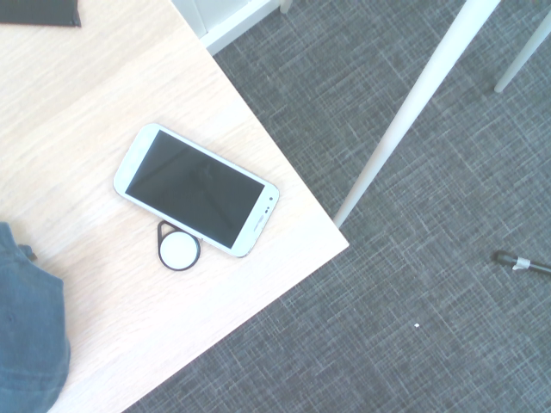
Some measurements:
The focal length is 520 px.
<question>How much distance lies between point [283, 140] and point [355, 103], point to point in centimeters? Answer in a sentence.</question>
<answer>The segment joining point [283, 140] and point [355, 103] has a length of 18.9 centimeters.</answer>
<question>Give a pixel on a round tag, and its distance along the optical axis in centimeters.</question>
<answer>[179, 249], 44.1 centimeters</answer>
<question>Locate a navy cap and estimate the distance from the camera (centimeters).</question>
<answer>[26, 345], 37.1 centimeters</answer>
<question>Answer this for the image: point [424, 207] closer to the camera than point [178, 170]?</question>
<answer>No.</answer>
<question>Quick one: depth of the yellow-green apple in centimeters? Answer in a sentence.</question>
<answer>I can't find the yellow-green apple in this picture.</answer>
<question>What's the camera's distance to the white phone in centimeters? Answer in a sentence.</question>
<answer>In this image, the depth of the white phone is roughly 43.5 centimeters.</answer>
